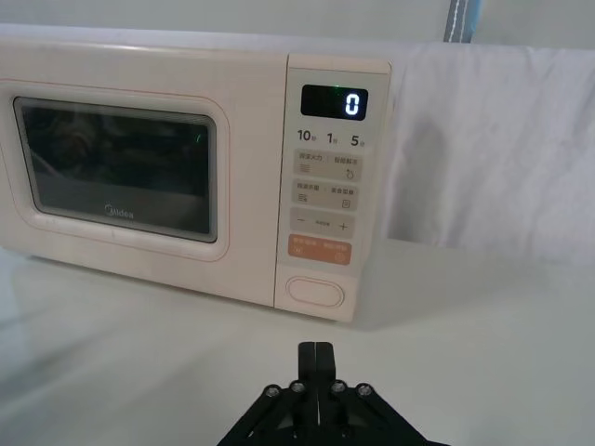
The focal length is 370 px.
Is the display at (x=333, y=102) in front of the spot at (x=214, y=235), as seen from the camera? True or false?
true
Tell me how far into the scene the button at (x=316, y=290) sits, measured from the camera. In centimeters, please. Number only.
35.6
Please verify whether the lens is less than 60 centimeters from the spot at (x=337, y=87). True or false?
true
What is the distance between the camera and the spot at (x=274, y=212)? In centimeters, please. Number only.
33.7
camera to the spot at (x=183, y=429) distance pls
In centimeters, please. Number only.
25.8
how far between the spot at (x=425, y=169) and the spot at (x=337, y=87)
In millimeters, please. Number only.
385
